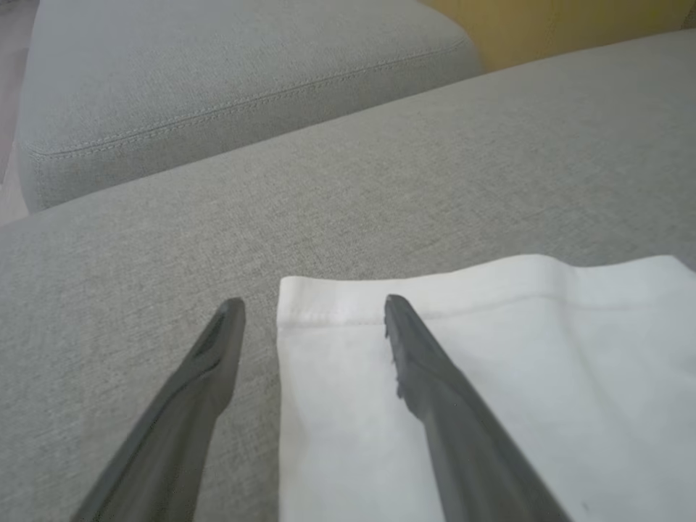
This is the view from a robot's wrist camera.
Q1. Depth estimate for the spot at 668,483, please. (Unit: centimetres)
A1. about 8.1 centimetres

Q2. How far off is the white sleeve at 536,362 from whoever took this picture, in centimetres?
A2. about 10.2 centimetres

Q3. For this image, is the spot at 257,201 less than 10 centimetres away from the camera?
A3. no

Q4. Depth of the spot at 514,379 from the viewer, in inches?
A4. about 3.9 inches

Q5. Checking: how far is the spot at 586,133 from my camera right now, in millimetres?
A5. about 199 millimetres

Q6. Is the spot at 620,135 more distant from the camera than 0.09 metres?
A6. yes

